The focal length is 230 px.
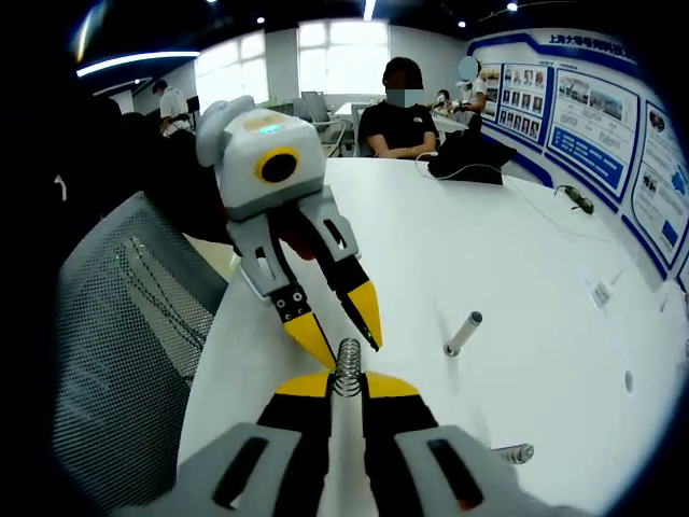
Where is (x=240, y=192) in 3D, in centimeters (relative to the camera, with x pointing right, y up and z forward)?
(-6.3, 4.3, 11.7)

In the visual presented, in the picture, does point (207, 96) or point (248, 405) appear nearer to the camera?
point (248, 405)

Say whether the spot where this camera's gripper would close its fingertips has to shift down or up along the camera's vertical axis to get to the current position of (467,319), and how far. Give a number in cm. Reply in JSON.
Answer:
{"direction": "up", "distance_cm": 2.0}

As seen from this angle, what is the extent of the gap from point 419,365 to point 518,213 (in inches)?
16.73

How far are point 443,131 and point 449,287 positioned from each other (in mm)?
1926

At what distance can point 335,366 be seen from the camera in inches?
5.51

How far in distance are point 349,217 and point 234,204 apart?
0.246m

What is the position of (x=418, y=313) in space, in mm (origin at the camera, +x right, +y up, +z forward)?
(72, -49, 224)

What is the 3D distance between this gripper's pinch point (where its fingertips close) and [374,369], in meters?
0.065

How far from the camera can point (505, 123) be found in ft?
7.189

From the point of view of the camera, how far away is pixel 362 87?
130.13 inches

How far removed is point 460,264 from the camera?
275 millimetres

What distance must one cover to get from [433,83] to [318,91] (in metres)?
2.199

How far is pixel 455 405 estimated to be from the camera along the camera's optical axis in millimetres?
152

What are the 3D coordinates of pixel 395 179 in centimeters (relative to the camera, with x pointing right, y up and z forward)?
(10.6, 19.4, 47.5)

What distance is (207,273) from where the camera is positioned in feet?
0.770

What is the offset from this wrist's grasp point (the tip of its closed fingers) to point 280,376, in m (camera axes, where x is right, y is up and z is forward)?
(-0.063, -0.035, 0.051)

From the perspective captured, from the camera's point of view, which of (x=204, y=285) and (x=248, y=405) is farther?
(x=204, y=285)

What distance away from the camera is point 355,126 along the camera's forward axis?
1049 mm

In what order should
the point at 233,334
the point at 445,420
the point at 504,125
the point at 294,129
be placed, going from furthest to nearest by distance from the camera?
1. the point at 504,125
2. the point at 233,334
3. the point at 445,420
4. the point at 294,129

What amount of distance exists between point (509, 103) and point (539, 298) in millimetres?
3501

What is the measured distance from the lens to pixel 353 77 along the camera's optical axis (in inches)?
123.52

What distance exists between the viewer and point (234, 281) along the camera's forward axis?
0.257 m

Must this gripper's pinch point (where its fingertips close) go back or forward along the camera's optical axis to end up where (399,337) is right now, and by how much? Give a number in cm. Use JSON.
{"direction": "forward", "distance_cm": 8.0}

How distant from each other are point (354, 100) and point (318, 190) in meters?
4.558

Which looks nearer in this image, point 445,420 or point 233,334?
point 445,420

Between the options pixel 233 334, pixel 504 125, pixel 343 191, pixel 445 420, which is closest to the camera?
pixel 445 420
